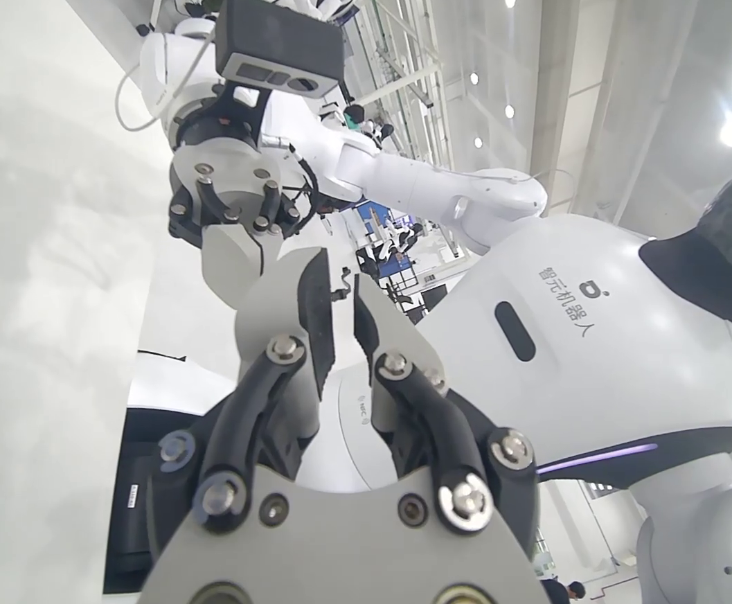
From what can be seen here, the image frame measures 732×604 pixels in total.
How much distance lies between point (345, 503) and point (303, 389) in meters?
0.035

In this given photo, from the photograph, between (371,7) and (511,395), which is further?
(371,7)

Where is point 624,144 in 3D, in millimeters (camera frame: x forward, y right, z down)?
(4078, 3281, -1990)

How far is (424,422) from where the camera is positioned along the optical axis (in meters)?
0.079

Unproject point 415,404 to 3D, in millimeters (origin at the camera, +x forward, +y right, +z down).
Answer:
(82, 12, 24)

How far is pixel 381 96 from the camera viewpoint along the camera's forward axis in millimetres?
5624

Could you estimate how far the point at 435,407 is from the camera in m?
0.081

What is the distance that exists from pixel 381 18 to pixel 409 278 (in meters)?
4.457

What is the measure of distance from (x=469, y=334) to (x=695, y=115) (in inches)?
179.13

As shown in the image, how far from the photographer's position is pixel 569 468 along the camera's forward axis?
332 mm

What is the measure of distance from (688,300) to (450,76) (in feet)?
22.373

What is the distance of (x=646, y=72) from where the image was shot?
3311 mm

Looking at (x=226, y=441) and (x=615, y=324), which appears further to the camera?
(x=615, y=324)

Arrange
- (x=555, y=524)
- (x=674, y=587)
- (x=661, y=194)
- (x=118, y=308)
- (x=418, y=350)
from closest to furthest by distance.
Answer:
1. (x=418, y=350)
2. (x=674, y=587)
3. (x=118, y=308)
4. (x=661, y=194)
5. (x=555, y=524)

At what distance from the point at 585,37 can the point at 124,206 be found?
5.174 meters

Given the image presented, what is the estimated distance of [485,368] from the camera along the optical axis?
37.0 centimetres

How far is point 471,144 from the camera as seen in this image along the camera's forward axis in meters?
6.189

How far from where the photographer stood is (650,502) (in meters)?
0.312

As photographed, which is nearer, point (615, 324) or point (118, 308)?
point (615, 324)

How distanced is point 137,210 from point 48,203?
130mm

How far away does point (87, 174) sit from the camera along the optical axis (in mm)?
363

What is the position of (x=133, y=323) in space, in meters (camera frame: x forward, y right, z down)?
(0.370, -0.274, 0.027)

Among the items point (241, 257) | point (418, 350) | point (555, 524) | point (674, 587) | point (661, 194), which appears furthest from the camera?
point (555, 524)
